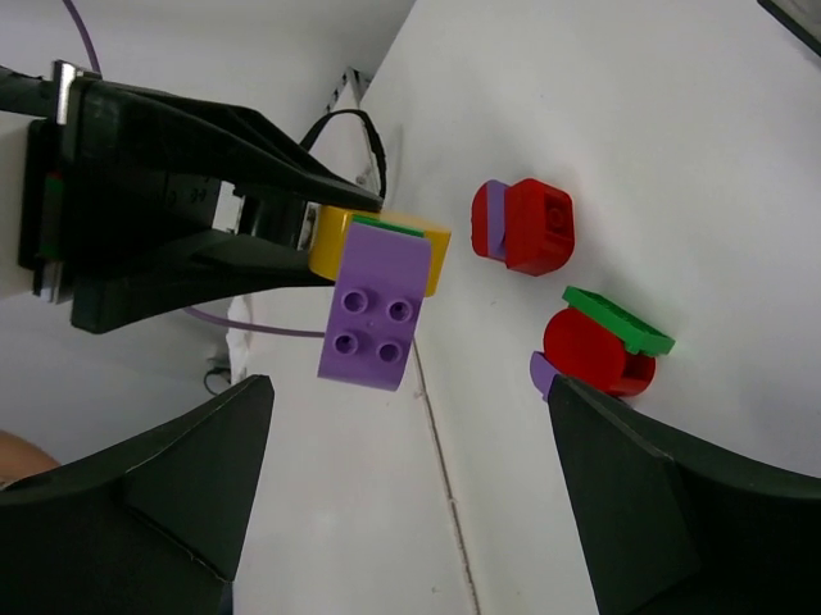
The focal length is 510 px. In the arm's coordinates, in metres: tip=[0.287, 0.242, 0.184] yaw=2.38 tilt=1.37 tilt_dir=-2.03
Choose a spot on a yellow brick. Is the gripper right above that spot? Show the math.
Yellow brick: at (335, 218)
Spot straight below the gripper: (726, 429)
Gap right in the image ≈ -0.057 m
Gap up in the image ≈ 0.084 m
Image right, in the arm's axes = (cos(yaw), sin(yaw)) = (cos(2.38), sin(2.38)) = (-0.724, 0.690)
Image up, in the arm's axes = (-sin(yaw), cos(yaw)) = (-0.690, -0.724)
Move = gap right × image right + gap up × image up = -0.057 × (-0.724, 0.690) + 0.084 × (-0.690, -0.724) = (-0.017, -0.100) m
Goal = tip + move = (0.287, 0.242) + (-0.017, -0.100) = (0.270, 0.142) m
Distance to move = √((-0.017)² + (-0.100)²) = 0.101 m
Lined up (within 0.02 m)? 0.101 ≥ 0.02, so no
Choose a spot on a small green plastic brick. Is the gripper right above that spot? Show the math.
Small green plastic brick: at (643, 338)
Spot straight below the gripper: (726, 429)
Gap right in the image ≈ -0.022 m
Gap up in the image ≈ 0.051 m
Image right, in the arm's axes = (cos(yaw), sin(yaw)) = (cos(2.38), sin(2.38)) = (-0.724, 0.690)
Image up, in the arm's axes = (-sin(yaw), cos(yaw)) = (-0.690, -0.724)
Move = gap right × image right + gap up × image up = -0.022 × (-0.724, 0.690) + 0.051 × (-0.690, -0.724) = (-0.019, -0.052) m
Goal = tip + move = (0.287, 0.242) + (-0.019, -0.052) = (0.268, 0.190) m
Distance to move = √((-0.019)² + (-0.052)²) = 0.055 m
Lined up (within 0.02 m)? 0.055 ≥ 0.02, so no
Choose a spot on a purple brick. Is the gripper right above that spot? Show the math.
Purple brick: at (386, 263)
Spot straight below the gripper: (726, 429)
Gap right in the image ≈ -0.018 m
Gap up in the image ≈ 0.048 m
Image right, in the arm's axes = (cos(yaw), sin(yaw)) = (cos(2.38), sin(2.38)) = (-0.724, 0.690)
Image up, in the arm's axes = (-sin(yaw), cos(yaw)) = (-0.690, -0.724)
Move = gap right × image right + gap up × image up = -0.018 × (-0.724, 0.690) + 0.048 × (-0.690, -0.724) = (-0.020, -0.047) m
Goal = tip + move = (0.287, 0.242) + (-0.020, -0.047) = (0.267, 0.195) m
Distance to move = √((-0.020)² + (-0.047)²) = 0.051 m
Lined up (within 0.02 m)? 0.051 ≥ 0.02, so no
